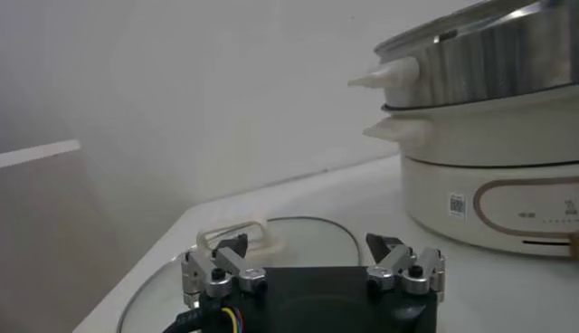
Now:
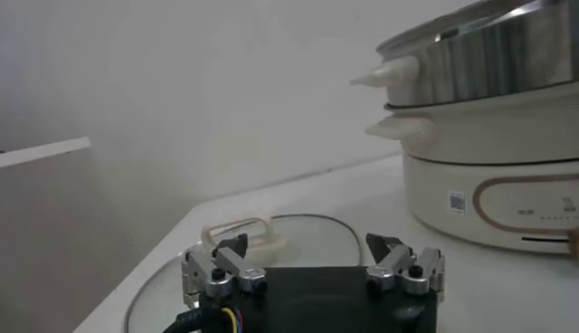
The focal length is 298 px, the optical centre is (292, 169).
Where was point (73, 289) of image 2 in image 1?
[65, 294]
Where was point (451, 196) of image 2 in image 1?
[451, 199]
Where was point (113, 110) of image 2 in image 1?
[106, 112]
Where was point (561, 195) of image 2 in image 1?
[562, 198]
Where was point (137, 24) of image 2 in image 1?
[131, 25]
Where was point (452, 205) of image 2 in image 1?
[452, 208]
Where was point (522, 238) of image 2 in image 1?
[523, 241]
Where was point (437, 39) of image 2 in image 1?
[436, 40]
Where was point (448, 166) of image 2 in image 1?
[447, 169]
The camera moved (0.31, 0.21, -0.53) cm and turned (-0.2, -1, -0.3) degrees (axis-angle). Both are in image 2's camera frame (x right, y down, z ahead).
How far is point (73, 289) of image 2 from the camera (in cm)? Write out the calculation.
Same point in image 1: (65, 294)
Lens distortion: small
Corrected for the turn = (65, 294) rotated by (0.2, 1, 0.3) degrees = (73, 290)
Shift in y = 290 - 289 = 1 px, too small to triangulate
Depth ~ 82.7 cm
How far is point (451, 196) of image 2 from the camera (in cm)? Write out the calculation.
Same point in image 1: (451, 199)
Lens distortion: small
Corrected for the turn = (451, 199) rotated by (0.2, 1, 0.3) degrees = (458, 199)
Shift in x = 458 - 451 = 7 px, too small to triangulate
Depth ~ 28.8 cm
